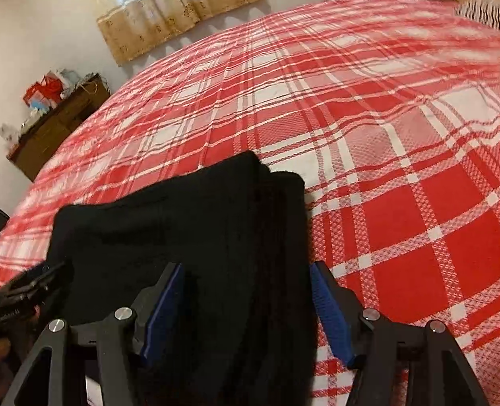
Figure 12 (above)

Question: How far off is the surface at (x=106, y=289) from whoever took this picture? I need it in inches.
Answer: 5.8 inches

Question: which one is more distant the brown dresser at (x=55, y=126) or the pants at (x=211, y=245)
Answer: the brown dresser

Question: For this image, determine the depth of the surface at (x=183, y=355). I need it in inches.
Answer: 3.8 inches

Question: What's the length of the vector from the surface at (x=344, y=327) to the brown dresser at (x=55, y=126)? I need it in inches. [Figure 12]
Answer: 88.7 inches

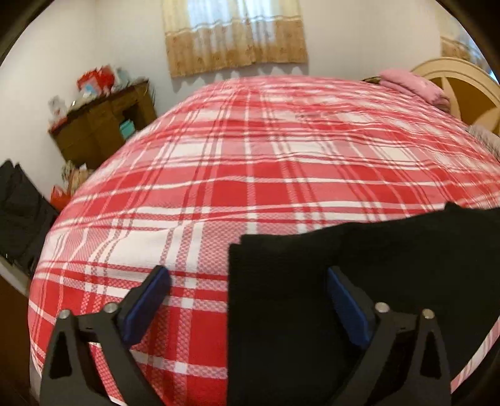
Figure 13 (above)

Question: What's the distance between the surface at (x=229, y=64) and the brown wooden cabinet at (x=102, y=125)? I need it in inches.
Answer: 55.3 inches

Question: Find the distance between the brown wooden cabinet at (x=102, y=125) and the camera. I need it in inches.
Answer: 43.2 inches

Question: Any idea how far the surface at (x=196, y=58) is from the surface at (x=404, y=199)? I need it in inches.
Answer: 89.0 inches

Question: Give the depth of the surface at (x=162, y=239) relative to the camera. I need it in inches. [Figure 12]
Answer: 5.6 inches

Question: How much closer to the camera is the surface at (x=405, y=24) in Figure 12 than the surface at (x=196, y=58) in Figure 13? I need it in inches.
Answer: 46.2 inches

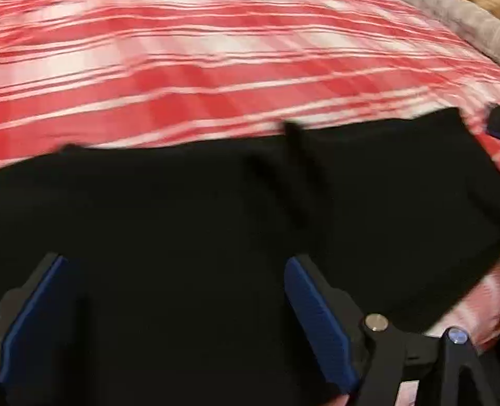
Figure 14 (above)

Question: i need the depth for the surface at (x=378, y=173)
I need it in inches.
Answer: 7.9 inches

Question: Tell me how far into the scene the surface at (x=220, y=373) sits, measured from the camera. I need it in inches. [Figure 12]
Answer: 3.3 inches

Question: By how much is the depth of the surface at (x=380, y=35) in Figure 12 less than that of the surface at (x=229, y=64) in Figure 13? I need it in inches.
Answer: 49.7 inches

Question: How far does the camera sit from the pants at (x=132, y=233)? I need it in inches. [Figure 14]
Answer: 5.4 inches

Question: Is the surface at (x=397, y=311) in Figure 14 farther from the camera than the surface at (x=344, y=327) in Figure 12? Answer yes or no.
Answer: yes

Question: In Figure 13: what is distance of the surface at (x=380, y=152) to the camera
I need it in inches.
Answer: 9.2 inches

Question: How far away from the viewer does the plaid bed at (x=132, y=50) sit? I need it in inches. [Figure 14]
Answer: 10.1 inches

